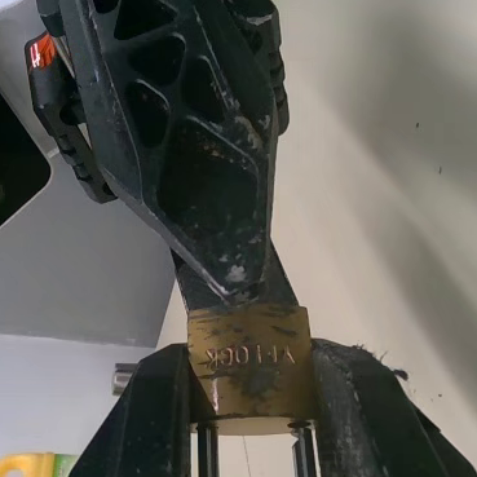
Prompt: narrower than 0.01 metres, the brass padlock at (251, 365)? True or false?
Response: False

